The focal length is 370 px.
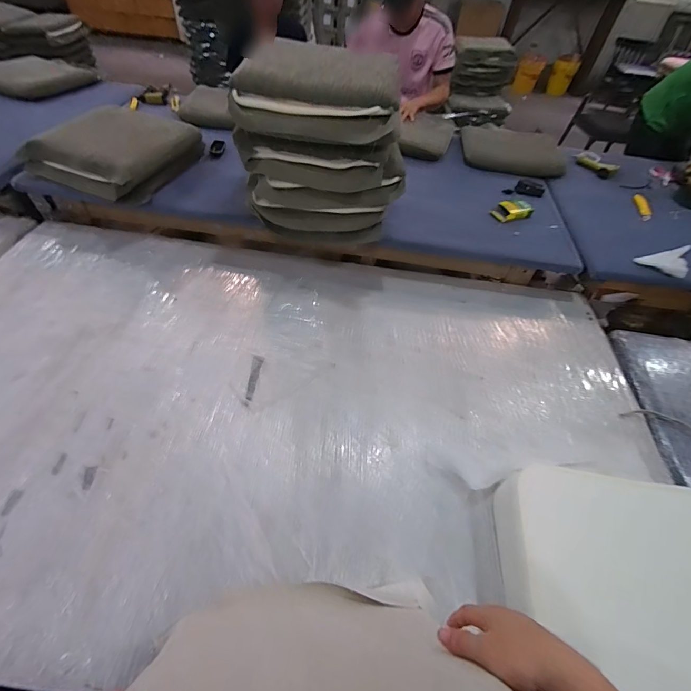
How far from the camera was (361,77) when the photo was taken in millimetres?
943

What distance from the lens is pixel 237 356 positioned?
3.417 ft

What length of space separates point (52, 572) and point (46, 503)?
14.5 centimetres

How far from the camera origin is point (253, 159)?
3.344 feet

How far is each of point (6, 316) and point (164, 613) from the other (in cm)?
95.8

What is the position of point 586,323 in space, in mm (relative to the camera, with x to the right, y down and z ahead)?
(816, -76, 1264)

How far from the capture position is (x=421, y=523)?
31.90 inches

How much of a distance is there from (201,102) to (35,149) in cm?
70.4

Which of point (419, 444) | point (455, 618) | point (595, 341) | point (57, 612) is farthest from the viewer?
point (595, 341)

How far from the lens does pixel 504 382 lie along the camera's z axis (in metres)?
1.078

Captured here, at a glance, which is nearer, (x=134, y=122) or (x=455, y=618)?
(x=455, y=618)

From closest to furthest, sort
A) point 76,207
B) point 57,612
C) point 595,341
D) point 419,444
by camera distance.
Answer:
point 57,612 < point 419,444 < point 595,341 < point 76,207

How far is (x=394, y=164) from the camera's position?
1058 mm

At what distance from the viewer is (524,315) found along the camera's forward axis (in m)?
1.248

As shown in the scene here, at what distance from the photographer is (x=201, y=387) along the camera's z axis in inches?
38.11

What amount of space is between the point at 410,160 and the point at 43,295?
145.0 cm

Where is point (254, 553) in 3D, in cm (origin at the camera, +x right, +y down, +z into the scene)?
(-18.3, 41.8, 74.6)

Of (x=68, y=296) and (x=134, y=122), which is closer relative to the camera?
(x=68, y=296)

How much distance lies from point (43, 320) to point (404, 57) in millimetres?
1945

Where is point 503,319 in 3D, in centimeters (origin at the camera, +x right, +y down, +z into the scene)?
(52.4, -8.6, 123.3)

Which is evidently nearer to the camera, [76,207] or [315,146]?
[315,146]

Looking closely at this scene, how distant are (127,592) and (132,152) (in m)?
1.237

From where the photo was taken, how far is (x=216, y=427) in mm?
903
